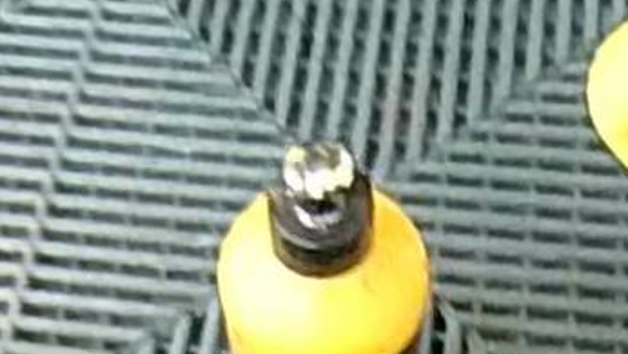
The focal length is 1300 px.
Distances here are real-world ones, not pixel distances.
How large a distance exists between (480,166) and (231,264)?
0.239 meters

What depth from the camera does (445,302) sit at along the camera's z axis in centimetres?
56.9

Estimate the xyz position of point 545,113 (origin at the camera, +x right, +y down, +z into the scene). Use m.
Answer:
(0.109, -0.029, 0.622)

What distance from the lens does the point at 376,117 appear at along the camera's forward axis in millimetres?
627

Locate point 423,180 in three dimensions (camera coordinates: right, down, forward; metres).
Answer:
(0.051, 0.002, 0.606)

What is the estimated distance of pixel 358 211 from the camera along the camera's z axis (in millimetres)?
364

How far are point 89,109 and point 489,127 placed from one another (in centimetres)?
19.1

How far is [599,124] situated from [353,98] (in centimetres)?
11.7

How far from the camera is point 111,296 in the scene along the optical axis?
0.573 metres

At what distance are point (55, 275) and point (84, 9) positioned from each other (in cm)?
15.2

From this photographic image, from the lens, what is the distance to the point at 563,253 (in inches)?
22.99

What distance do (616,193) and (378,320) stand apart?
241mm

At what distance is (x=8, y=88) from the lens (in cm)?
63.7

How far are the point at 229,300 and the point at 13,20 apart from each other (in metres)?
0.315

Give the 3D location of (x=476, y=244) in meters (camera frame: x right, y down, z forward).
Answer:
(0.073, 0.030, 0.588)

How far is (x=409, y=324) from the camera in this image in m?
0.397

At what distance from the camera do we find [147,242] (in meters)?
0.590

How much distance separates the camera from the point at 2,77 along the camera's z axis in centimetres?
64.1
